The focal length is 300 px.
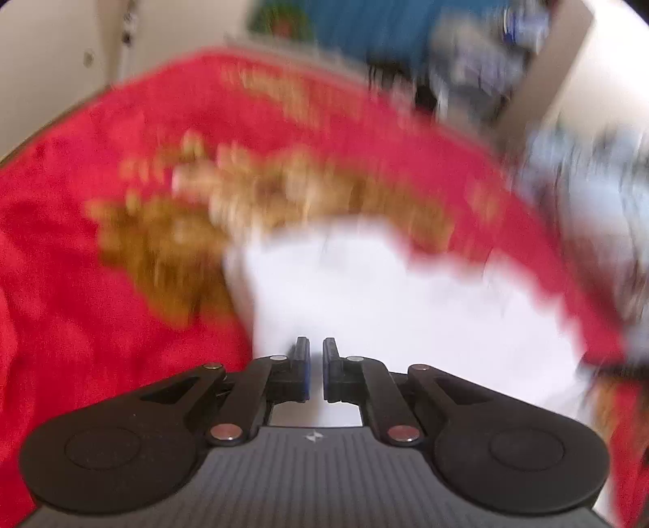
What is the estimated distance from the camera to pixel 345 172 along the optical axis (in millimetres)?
451

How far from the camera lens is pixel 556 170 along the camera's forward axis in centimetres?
100.4

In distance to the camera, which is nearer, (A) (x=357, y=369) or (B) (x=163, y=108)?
(A) (x=357, y=369)

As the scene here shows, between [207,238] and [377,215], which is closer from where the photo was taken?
[207,238]

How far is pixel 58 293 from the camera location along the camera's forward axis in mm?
148

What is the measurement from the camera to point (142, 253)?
204 mm

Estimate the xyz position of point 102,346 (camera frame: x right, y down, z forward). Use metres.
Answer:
(-0.128, 0.045, 0.144)

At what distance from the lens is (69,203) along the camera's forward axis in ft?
0.659

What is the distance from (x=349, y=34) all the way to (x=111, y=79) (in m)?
1.732

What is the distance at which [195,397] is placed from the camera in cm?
7.2

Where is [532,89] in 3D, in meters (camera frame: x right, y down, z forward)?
(1.545, -1.304, 1.463)

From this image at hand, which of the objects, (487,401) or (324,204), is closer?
(487,401)

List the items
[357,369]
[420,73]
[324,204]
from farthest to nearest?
1. [420,73]
2. [324,204]
3. [357,369]

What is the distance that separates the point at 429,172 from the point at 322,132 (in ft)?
0.902

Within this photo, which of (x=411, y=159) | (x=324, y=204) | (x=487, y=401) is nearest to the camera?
(x=487, y=401)

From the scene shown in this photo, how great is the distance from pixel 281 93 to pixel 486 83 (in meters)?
1.758

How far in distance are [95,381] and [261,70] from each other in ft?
3.388

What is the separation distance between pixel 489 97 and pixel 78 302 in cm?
239.7

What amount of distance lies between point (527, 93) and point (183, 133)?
91.82 inches

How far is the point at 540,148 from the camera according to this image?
46.46 inches

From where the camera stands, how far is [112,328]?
15.4 cm

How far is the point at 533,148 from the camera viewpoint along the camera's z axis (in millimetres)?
1220

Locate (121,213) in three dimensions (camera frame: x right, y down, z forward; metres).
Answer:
(-0.171, -0.050, 0.222)
